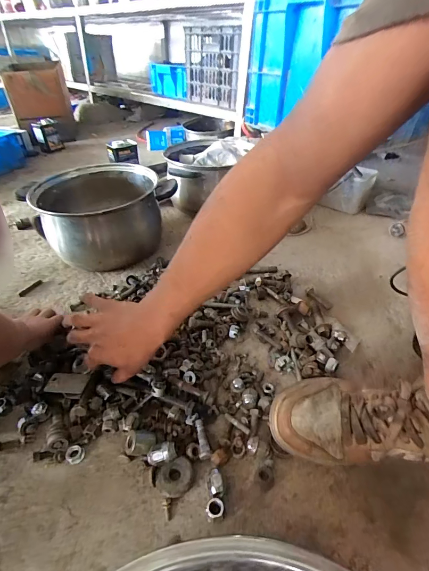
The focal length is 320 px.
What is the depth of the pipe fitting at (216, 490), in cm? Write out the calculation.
Edge pixels: (215, 468), (215, 519)
Real size ≈ 5.8 cm
Size in the image = 519 - 468 = 51 px
Distance from the camera = focal length * real size / size in the image = 320 * 5.8 / 51 = 36.4 cm
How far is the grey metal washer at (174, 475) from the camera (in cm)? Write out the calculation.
Edge pixels: (176, 457), (176, 498)
Real size ≈ 4.9 cm
Size in the image = 498 - 457 = 41 px
Distance from the camera = focal length * real size / size in the image = 320 * 4.9 / 41 = 38.2 cm
